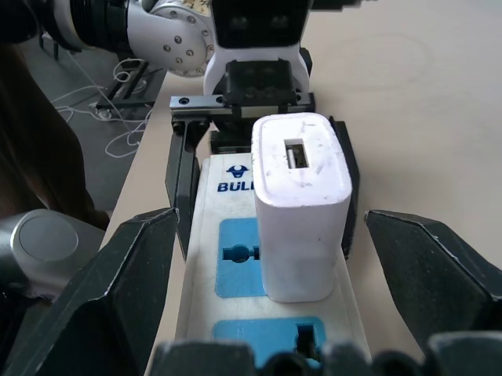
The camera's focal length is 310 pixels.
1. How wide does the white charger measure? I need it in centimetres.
2.4
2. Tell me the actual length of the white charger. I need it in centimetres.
5.9
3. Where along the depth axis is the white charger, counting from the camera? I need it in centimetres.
7.7
